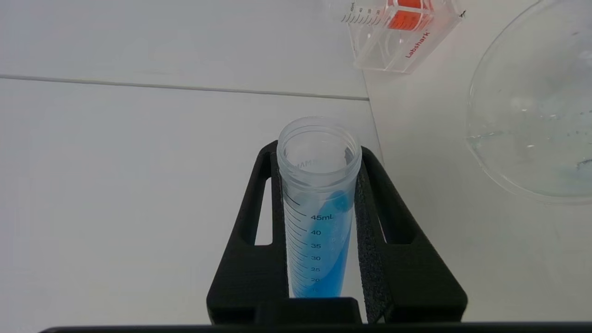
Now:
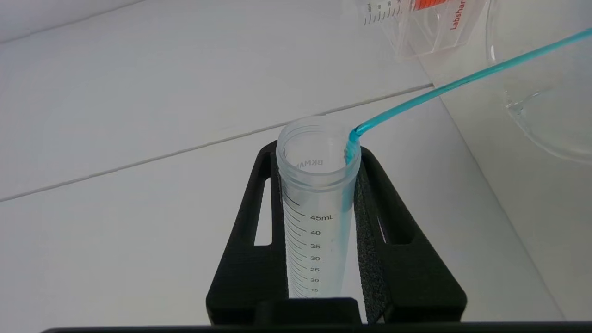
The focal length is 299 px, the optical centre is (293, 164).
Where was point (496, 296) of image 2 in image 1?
hidden
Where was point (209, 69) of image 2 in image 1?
out of view
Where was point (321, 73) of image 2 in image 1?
[273, 51]
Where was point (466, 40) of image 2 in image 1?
[412, 70]
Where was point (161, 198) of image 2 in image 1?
[47, 130]
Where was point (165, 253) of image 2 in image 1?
[40, 198]
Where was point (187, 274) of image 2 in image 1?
[67, 228]
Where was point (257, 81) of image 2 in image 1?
[203, 34]
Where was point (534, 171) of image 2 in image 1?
[430, 196]
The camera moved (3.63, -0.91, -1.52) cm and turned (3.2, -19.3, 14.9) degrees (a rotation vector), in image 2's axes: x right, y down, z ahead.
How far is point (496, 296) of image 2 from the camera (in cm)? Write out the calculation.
Same point in image 1: hidden, so can't triangulate
Depth by eye ≈ 29.5 cm
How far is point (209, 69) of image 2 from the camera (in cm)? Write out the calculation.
Same point in image 1: out of view, so can't triangulate
Depth by eye ≈ 50.0 cm
